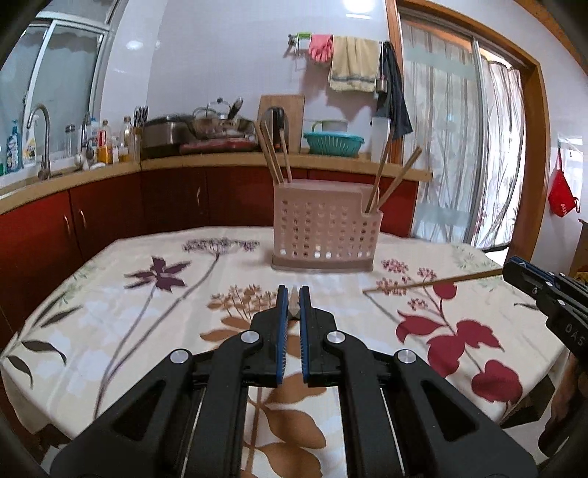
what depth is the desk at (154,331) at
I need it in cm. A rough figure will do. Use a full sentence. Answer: As far as I can tell, the desk at (154,331) is 22cm from the camera.
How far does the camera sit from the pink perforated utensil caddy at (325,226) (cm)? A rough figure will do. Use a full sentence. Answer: The camera's distance to the pink perforated utensil caddy at (325,226) comes out to 36cm.
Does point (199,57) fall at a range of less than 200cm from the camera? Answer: Yes
